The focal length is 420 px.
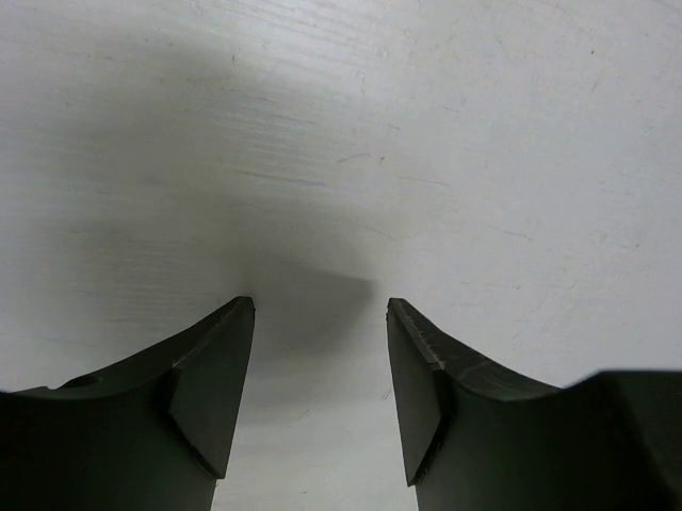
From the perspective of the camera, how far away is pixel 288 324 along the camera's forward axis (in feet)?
0.523

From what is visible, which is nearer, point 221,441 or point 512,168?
point 221,441

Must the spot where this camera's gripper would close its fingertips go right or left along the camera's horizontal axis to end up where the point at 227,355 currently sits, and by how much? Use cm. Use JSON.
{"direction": "left", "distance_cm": 2.5}

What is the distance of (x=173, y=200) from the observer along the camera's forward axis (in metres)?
0.125

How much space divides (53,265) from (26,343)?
0.102 ft

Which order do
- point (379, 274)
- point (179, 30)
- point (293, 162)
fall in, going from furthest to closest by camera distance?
point (379, 274)
point (293, 162)
point (179, 30)

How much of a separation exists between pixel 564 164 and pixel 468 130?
0.047 metres

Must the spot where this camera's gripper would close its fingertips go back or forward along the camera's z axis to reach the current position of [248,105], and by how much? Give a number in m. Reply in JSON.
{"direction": "back", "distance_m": 0.032}

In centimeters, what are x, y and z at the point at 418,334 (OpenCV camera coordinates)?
(2.1, 1.9, 10.5)

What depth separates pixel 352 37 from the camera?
0.116 m

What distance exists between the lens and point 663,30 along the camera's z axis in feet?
0.463

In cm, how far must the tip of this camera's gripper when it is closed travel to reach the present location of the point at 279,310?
1.6

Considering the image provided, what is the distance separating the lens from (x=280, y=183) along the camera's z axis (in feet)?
0.430

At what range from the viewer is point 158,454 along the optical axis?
74 millimetres

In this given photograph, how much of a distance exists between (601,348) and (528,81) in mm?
162

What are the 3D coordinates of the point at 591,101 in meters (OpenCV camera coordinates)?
(0.092, -0.056, 0.147)

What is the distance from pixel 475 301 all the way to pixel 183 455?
0.135m

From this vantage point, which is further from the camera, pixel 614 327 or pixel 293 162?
pixel 614 327

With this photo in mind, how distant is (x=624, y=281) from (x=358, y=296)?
0.458ft

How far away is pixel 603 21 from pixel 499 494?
0.148 meters

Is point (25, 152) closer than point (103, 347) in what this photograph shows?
Yes

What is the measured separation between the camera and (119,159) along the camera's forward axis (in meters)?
0.115

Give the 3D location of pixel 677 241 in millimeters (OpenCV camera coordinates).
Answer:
(165, -9, 199)

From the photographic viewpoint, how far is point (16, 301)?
0.414 ft

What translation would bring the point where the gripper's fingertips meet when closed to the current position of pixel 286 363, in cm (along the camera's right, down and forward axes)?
(-1.4, 2.5, 1.9)

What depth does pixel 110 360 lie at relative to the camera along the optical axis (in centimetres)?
14.5

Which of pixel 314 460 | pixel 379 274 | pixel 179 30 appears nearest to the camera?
pixel 179 30
